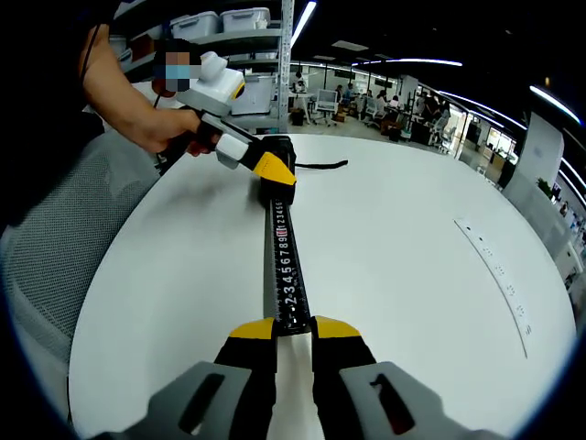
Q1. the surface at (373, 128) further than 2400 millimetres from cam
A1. Yes

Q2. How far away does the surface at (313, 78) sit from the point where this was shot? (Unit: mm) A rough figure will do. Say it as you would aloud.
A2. Four thousand four hundred sixty-four millimetres

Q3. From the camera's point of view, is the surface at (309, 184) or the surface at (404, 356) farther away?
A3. The surface at (309, 184)

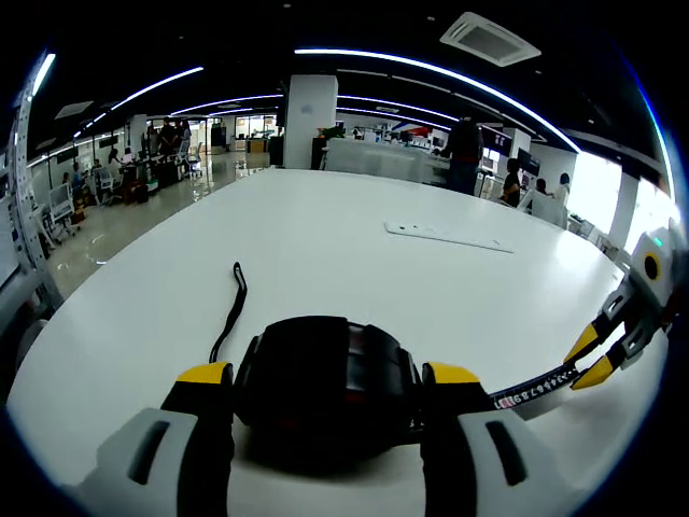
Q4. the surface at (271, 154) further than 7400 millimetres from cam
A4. No

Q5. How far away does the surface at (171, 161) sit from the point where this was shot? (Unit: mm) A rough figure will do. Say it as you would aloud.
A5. Three thousand five hundred twenty-seven millimetres

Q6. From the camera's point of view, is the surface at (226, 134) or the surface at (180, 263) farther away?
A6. The surface at (226, 134)

